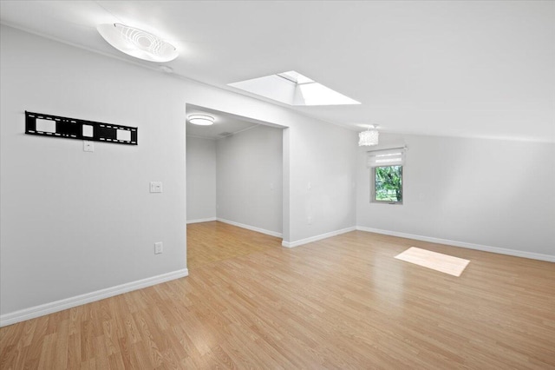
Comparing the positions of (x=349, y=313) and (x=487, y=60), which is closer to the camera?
(x=487, y=60)

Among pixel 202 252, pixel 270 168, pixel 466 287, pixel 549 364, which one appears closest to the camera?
pixel 549 364

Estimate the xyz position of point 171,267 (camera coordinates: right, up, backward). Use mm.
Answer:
(-1322, -1031, -2924)

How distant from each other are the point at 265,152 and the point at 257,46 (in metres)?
3.53

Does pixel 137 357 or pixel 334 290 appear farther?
pixel 334 290

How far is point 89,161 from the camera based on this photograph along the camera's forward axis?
2.37 metres

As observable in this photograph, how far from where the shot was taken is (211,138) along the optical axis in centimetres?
731

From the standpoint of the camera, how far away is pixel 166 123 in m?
2.87

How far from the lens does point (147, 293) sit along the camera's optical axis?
8.45ft

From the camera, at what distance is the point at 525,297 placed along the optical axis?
254cm

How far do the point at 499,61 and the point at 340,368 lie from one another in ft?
8.00

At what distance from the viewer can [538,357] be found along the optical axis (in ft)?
5.47

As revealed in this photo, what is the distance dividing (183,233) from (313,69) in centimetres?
248

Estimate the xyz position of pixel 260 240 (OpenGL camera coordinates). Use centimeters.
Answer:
(-35, -115, -489)

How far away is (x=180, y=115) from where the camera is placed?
2.96 metres

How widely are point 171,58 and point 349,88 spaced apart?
1936 mm

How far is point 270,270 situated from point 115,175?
2.20 meters

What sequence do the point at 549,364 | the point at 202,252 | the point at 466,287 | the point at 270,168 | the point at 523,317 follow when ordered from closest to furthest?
the point at 549,364 < the point at 523,317 < the point at 466,287 < the point at 202,252 < the point at 270,168

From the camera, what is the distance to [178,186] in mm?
2984

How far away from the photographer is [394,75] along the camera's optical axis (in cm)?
229

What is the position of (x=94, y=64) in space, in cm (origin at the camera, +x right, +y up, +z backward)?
(-186, 122, -238)

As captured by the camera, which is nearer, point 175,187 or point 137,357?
point 137,357

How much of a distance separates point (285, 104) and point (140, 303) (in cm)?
335
